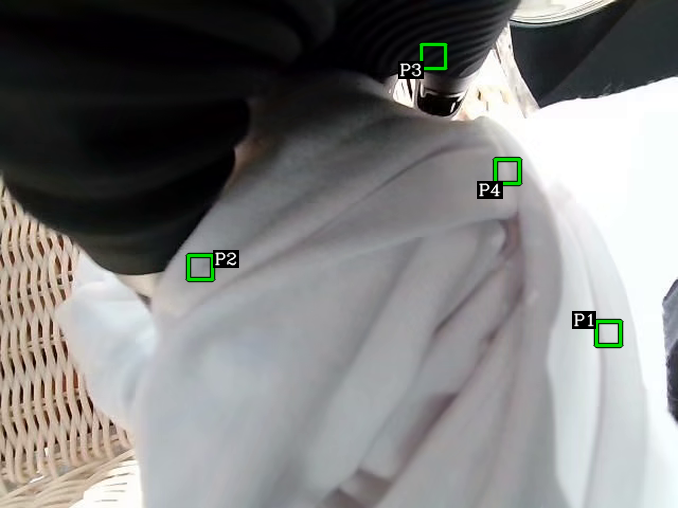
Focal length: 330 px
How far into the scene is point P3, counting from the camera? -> 8 cm
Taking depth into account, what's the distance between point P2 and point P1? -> 10 cm
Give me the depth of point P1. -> 9 cm
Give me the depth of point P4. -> 8 cm
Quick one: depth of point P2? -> 7 cm
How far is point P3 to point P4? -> 3 cm
